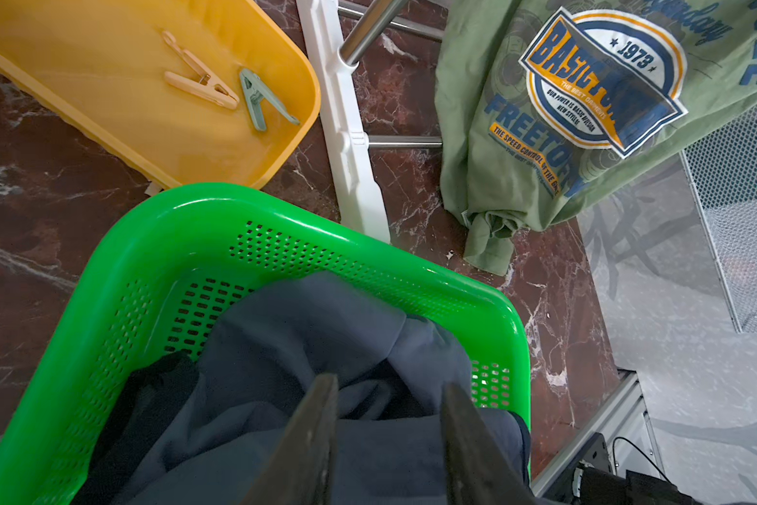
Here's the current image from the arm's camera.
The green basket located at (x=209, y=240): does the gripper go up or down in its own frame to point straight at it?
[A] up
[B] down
[B]
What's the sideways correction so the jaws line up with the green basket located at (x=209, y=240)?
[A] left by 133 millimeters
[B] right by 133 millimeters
[A]
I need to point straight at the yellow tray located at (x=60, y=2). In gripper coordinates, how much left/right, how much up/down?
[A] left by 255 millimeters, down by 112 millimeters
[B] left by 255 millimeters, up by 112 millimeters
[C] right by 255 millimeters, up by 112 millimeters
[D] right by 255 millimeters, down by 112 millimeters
[B]
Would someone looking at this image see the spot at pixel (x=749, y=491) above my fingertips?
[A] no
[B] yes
[A]
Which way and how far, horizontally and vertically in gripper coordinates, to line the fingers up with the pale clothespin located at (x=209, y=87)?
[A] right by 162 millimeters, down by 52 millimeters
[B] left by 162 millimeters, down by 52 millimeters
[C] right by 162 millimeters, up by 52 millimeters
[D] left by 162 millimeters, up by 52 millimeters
[D]
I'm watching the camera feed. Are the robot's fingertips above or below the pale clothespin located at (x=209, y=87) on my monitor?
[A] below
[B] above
[A]
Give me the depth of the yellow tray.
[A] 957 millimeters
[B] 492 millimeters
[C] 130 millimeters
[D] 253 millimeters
[D]
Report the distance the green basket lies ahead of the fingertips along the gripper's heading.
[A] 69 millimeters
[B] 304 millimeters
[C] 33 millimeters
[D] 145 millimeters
[D]
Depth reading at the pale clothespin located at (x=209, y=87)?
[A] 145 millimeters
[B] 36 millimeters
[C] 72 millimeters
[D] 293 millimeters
[D]
